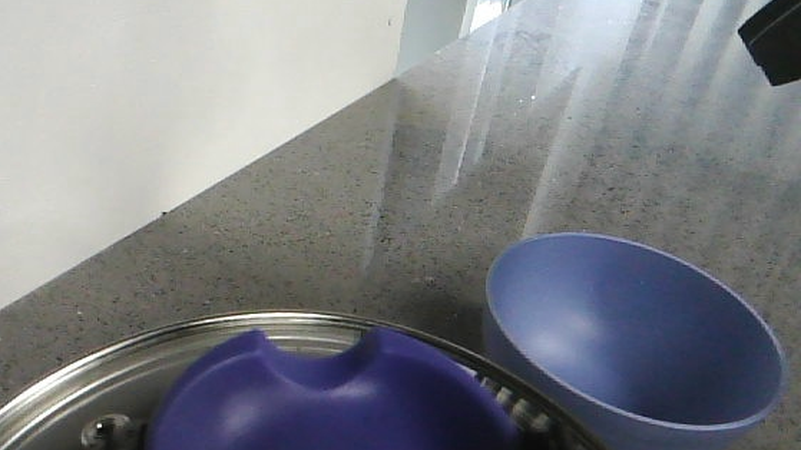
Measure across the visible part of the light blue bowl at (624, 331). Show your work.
Physical size ≈ 14.6 cm
Edge pixels: (510, 246), (747, 430)
Size in pixels = sqrt((747 - 510)^2 + (430 - 246)^2) = 300 px
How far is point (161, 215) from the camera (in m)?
0.495
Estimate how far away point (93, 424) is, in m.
0.176
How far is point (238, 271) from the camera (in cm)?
46.0
